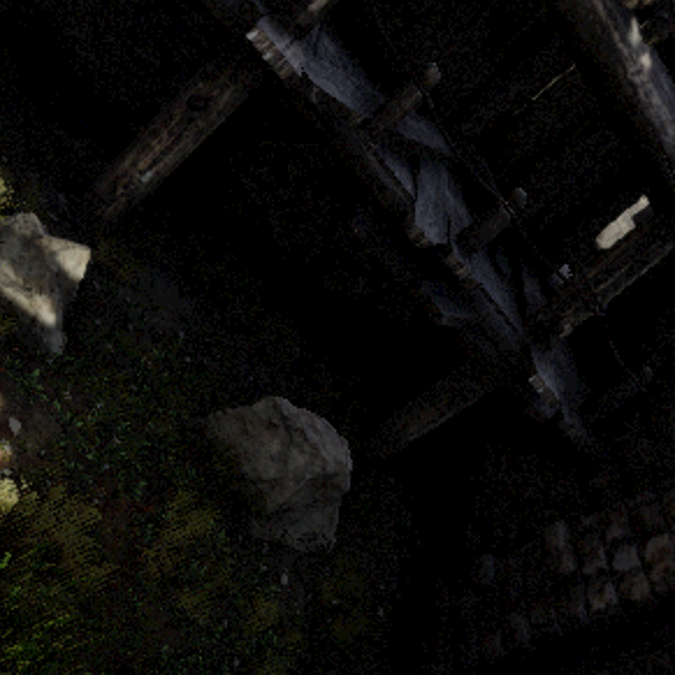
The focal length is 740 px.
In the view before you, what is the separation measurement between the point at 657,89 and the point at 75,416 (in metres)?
5.98

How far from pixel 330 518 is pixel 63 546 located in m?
3.48

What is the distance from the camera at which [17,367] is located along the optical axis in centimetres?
541

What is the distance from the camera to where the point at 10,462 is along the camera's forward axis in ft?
16.2

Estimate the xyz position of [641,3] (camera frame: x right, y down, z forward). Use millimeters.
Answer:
(2567, -2739, 7160)

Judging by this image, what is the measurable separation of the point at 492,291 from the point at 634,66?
2387 millimetres

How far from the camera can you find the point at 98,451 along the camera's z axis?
5.54 metres

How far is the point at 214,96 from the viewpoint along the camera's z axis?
23.3 ft

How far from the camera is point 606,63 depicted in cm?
735

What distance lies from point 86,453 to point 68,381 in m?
0.62

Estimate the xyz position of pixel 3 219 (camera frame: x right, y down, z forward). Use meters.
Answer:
(-2.73, -0.90, 6.17)

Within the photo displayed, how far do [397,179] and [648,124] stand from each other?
2370 millimetres

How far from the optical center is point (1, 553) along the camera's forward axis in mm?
4482

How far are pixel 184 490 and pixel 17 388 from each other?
157 cm

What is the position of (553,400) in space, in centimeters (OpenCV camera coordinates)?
(231, 75, 817)

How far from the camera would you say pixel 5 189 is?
256 inches

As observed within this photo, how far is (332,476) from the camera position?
7.15m

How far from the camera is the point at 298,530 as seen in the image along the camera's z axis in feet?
23.8
